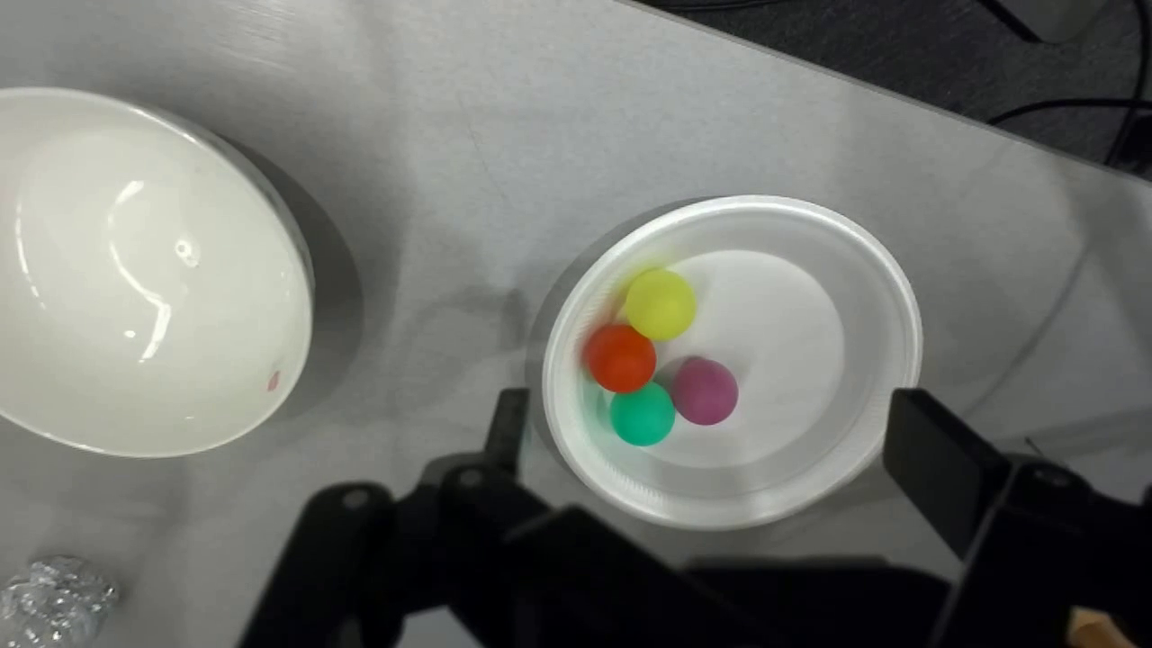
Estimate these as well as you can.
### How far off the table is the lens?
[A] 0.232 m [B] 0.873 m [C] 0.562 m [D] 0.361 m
[D]

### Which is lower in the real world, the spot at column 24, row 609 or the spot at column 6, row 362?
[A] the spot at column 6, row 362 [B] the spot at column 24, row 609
[B]

